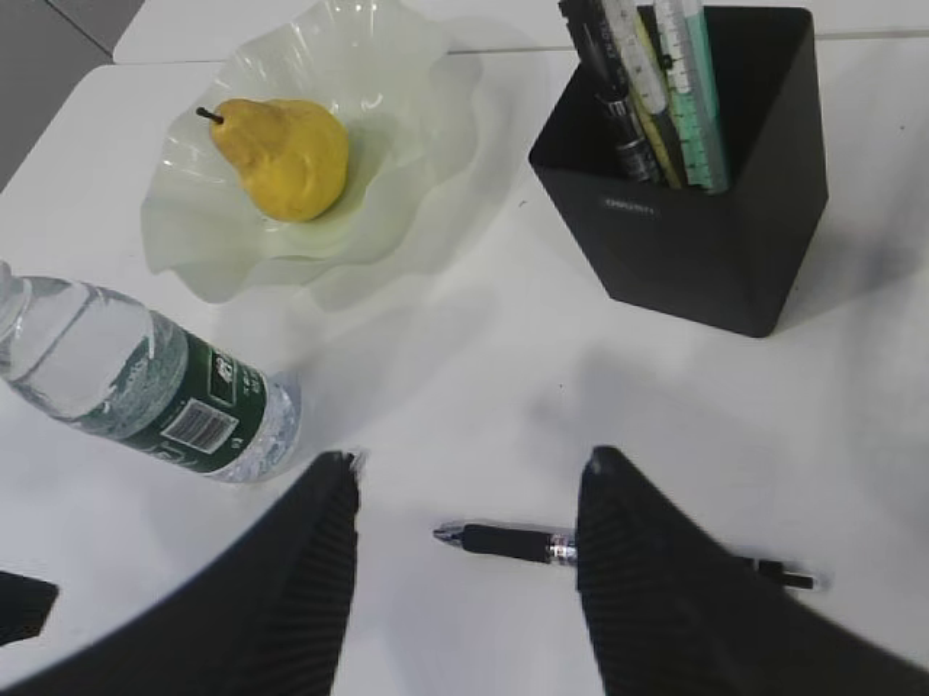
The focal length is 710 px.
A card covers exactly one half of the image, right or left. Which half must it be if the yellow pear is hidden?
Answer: left
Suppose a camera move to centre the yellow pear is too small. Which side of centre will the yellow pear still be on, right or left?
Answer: left
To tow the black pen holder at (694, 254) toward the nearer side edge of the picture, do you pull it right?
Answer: yes
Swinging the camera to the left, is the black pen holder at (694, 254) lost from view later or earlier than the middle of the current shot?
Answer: earlier
